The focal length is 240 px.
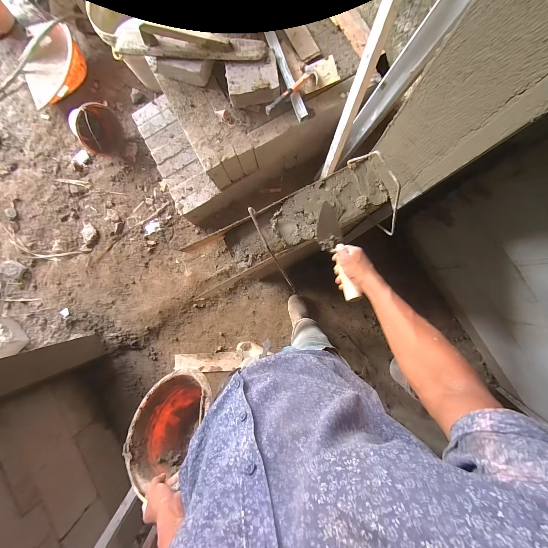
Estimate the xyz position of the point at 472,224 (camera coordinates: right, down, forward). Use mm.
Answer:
(745, -186, 903)

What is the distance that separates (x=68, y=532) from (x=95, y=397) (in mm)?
507

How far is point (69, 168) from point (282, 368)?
1.779 metres

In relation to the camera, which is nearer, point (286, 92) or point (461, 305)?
point (286, 92)

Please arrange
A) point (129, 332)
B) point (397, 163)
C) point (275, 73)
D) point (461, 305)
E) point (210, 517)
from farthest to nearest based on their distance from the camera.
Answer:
point (129, 332)
point (461, 305)
point (275, 73)
point (397, 163)
point (210, 517)

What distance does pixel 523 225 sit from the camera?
736 mm

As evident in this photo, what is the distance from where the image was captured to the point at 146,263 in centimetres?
137.0

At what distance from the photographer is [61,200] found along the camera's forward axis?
4.699ft

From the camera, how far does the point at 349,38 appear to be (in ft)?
3.244

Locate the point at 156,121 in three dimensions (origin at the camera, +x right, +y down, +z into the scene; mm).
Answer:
(-604, -784, 1236)

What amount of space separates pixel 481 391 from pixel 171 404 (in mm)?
830

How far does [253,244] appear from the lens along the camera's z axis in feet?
2.293

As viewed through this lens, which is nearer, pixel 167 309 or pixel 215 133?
pixel 215 133

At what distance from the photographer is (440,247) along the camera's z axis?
1129mm

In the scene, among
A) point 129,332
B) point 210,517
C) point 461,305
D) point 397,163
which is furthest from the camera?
point 129,332

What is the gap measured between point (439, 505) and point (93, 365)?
158.0cm

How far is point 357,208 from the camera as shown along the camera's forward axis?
2.219 feet

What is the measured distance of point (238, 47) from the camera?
3.007ft

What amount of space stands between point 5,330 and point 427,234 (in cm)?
222.1

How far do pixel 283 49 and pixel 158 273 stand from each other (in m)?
1.212

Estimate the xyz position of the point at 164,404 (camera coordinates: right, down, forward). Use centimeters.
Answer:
(-35.8, 42.3, 78.4)

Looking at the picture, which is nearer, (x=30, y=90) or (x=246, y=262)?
(x=246, y=262)

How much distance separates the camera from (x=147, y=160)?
4.635 ft
